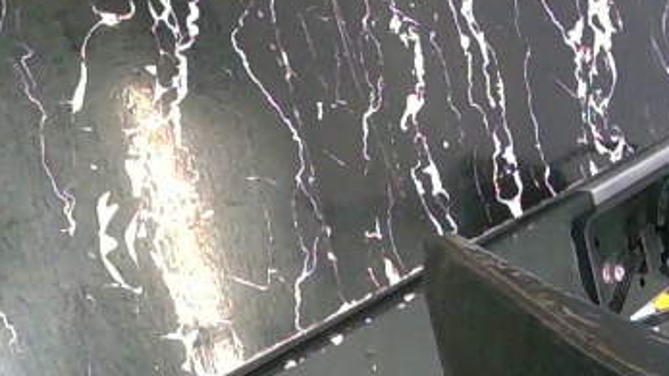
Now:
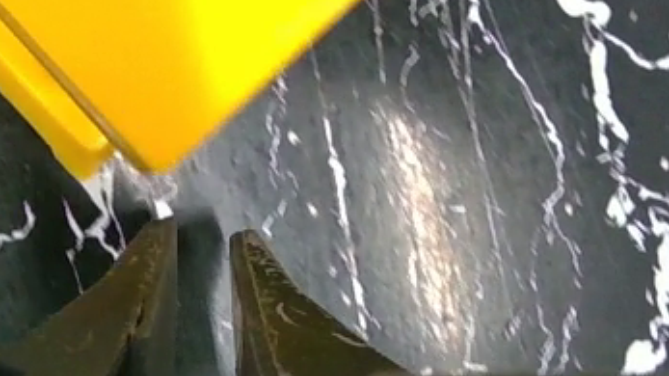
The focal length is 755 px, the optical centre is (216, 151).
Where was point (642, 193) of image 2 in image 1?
[404, 18]
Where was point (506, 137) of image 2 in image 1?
out of view
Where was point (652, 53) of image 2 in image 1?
out of view
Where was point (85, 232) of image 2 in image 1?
[159, 17]
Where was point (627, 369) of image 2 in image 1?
[408, 108]
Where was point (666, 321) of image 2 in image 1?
[421, 84]
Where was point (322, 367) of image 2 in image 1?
on the gripper
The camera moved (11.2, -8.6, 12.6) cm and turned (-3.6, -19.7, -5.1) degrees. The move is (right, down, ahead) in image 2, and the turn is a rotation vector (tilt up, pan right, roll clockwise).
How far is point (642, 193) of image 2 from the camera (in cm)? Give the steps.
In image 1: (404, 18)
Lens distortion: small
Without the rotation = (404, 18) rotated by (3.6, 19.7, 5.1) degrees = (741, -26)
Shift in y = -26 - 193 = -219 px
Pixels from centre = -26 - 151 = -177 px
Depth = (focal length * move down - pixels from centre * move ahead) / shift = (755 * (-8.6) - (-177) * 12.6) / (-219) = (-6493 - (-2230.2)) / (-219) = -4262.8 / (-219) = 19.5 cm
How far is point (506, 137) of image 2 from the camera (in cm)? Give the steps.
In image 1: out of view, so can't triangulate
Depth ~ 18.4 cm
